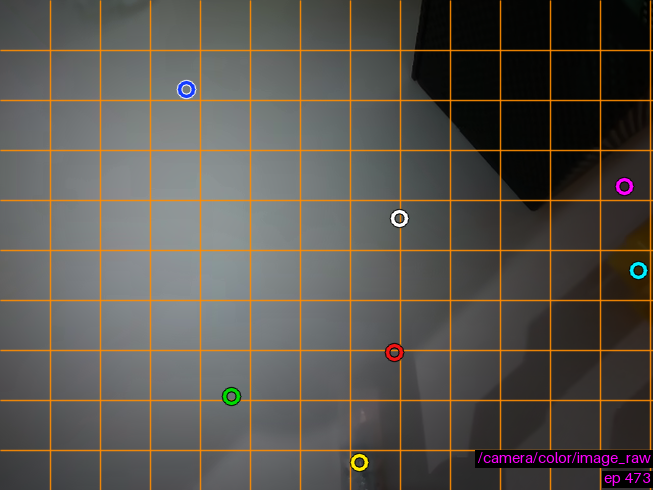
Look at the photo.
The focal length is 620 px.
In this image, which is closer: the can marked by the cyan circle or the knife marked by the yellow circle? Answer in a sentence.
The closer one is the can.
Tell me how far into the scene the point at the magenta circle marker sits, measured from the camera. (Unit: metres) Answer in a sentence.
It's about 0.228 metres away.
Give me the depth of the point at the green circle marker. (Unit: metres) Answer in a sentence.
The point at the green circle marker sits about 0.216 metres away.
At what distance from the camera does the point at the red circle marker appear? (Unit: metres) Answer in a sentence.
The depth is 0.218 metres.
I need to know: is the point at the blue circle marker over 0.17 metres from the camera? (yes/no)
yes
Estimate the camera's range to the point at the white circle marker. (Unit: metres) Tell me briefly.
0.229 metres or so.
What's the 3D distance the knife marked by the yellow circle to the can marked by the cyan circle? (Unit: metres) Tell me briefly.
approx 0.107 metres
